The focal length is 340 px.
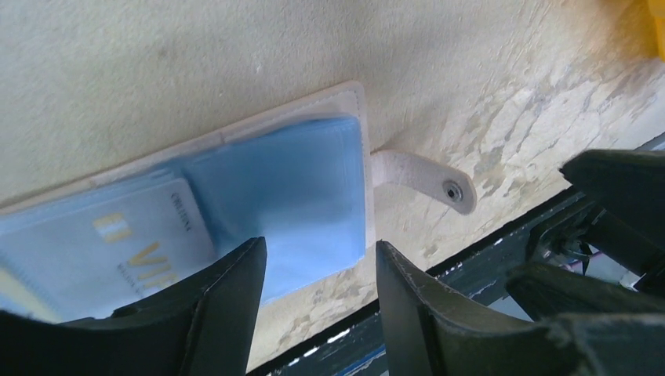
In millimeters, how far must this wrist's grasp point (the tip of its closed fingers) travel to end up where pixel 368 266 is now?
83

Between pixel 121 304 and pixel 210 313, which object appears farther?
pixel 121 304

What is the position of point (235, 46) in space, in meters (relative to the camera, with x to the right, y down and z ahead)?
(-0.033, -0.046, 0.107)

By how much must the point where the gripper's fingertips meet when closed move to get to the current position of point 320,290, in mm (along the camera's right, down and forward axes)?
(-3, 38, 62)

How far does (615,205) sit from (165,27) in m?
0.15

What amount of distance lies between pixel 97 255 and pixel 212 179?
0.05 metres

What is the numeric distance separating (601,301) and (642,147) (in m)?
0.37

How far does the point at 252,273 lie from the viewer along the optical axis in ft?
0.39

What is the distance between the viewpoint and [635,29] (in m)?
0.21

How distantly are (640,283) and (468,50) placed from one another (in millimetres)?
291

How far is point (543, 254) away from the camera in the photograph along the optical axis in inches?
13.99

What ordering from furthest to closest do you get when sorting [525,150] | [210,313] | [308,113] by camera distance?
[525,150], [308,113], [210,313]

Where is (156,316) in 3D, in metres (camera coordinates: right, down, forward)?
(-0.036, 0.025, 0.065)

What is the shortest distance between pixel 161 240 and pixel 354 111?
91 mm

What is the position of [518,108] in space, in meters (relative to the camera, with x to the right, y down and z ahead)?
(0.108, -0.049, 0.200)

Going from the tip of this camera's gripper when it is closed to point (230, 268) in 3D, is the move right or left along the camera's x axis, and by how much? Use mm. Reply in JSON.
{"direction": "left", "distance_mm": 25}

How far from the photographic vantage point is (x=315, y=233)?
6.25 inches

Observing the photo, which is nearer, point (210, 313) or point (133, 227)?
point (210, 313)

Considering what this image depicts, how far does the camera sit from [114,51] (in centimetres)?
9.3

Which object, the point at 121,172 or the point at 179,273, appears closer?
the point at 121,172

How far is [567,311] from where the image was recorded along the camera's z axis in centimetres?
8.1

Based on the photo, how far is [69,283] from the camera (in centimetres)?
12.1

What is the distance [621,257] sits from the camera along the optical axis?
1.036 ft

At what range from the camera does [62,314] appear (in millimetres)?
126

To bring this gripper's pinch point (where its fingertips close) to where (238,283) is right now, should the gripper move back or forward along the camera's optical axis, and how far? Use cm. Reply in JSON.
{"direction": "back", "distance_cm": 4.7}

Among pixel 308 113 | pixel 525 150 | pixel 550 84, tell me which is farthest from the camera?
pixel 525 150

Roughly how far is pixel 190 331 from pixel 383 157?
0.391 feet
